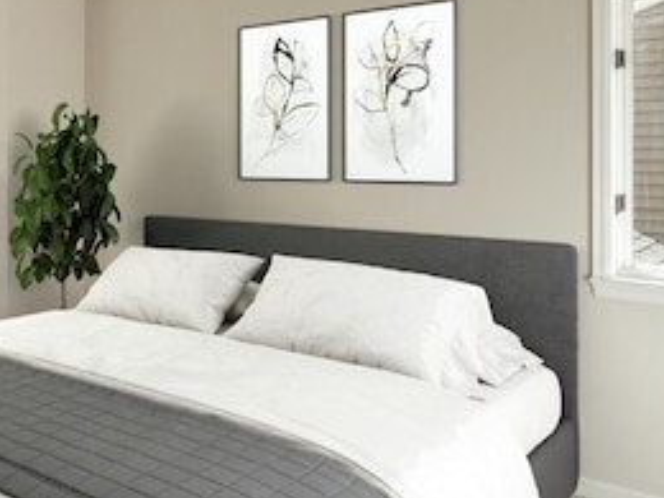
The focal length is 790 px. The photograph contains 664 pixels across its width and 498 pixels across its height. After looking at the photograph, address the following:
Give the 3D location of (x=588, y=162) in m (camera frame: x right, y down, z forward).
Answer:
(0.98, -0.36, 3.40)

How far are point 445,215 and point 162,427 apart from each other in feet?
6.17

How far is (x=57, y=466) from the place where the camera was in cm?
191

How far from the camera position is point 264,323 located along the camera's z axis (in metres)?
3.31

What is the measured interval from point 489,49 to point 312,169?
3.30ft

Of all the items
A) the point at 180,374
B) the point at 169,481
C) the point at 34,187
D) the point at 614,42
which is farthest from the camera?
the point at 34,187

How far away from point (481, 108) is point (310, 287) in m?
1.08

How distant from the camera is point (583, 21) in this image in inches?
132

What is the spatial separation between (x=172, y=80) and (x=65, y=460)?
2862mm

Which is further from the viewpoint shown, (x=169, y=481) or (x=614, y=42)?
(x=614, y=42)

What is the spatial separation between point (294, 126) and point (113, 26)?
1.46 metres

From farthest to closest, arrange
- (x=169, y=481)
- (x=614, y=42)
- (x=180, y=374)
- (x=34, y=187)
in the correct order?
(x=34, y=187), (x=614, y=42), (x=180, y=374), (x=169, y=481)

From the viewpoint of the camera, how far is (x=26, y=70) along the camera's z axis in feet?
14.2

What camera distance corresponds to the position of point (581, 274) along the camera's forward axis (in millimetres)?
3465

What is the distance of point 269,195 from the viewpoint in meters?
4.14

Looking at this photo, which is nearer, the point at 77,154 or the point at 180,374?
the point at 180,374

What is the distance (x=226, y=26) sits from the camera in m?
4.17

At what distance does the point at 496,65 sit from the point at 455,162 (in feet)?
1.47

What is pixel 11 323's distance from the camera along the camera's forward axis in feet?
10.9

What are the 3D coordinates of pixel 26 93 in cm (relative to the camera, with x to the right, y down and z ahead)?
(-179, -91, 433)

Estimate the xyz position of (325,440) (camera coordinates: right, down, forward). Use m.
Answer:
(-0.03, 0.49, 2.17)

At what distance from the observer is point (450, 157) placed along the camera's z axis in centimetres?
364
